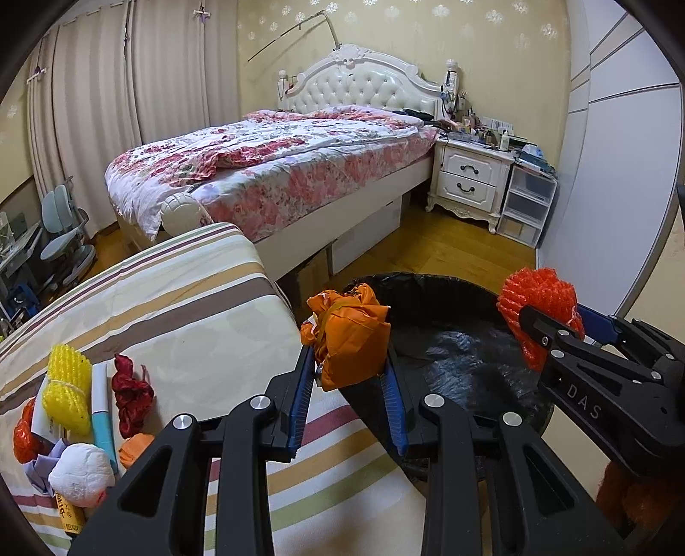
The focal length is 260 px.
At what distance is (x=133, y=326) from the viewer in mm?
191

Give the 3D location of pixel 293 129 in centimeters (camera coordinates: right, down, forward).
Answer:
(-24.0, -72.2, 102.3)

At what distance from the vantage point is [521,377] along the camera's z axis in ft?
0.844

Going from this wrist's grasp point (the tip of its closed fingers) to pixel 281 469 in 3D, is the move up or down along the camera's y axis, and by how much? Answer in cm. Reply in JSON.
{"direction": "down", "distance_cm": 6.8}

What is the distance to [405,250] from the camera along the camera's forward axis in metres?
1.408

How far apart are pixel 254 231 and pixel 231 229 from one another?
0.372 meters

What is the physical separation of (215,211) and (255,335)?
18.90 inches

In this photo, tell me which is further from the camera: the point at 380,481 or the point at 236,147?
the point at 236,147

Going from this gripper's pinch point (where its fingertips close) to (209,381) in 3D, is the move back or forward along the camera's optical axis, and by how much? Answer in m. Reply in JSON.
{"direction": "forward", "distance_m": 0.029}

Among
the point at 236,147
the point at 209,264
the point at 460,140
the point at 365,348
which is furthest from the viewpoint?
the point at 460,140

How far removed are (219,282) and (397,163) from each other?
46.85 inches

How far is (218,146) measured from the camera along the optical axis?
894mm

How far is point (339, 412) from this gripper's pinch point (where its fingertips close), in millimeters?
49

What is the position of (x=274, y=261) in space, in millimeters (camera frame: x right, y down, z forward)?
(-227, -82, 809)

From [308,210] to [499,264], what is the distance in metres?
1.123

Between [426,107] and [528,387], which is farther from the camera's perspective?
[426,107]

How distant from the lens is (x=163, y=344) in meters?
0.178

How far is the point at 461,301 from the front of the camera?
0.350m

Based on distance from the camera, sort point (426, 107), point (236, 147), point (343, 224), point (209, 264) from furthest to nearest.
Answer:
point (426, 107)
point (343, 224)
point (236, 147)
point (209, 264)

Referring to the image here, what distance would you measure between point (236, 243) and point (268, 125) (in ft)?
6.147

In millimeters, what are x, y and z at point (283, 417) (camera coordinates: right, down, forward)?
(-19, 40, 72)

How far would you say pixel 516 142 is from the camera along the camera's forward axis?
131.5 cm

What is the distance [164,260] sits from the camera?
0.898 ft

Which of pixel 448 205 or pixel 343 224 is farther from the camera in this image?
pixel 448 205

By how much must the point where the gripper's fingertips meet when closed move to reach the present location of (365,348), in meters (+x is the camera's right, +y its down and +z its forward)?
(0.008, -0.011, -0.028)

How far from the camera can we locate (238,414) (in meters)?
0.068

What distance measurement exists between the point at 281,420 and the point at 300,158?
79.4 cm
